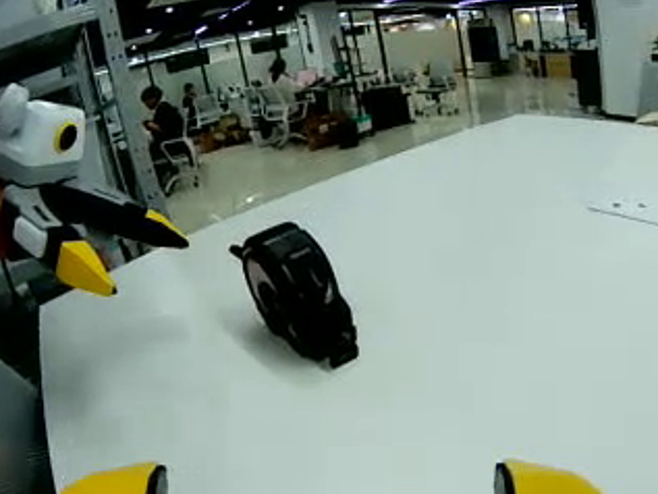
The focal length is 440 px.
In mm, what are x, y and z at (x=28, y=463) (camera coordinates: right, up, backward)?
(-230, -162, -246)

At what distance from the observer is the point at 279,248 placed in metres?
0.302

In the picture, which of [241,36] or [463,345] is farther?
[241,36]

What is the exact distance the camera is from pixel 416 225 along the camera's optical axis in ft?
1.653

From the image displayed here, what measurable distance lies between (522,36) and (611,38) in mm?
1513

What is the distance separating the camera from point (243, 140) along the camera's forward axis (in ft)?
18.529

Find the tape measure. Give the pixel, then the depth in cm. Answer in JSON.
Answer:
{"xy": [295, 289], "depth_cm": 29.1}

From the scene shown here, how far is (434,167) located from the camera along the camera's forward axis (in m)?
0.718

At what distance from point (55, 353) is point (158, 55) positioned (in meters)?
5.849

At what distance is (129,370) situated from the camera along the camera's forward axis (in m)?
0.337

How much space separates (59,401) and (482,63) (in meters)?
5.996

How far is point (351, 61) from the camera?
5.437 metres

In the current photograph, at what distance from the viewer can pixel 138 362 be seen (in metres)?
0.346

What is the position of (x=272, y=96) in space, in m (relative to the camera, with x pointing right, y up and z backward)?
(-0.713, 1.920, -5.345)

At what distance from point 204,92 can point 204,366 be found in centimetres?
574.3

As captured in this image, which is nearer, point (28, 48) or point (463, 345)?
point (463, 345)

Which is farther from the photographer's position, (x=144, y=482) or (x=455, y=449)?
(x=455, y=449)

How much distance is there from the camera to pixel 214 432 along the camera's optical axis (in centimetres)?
25.6
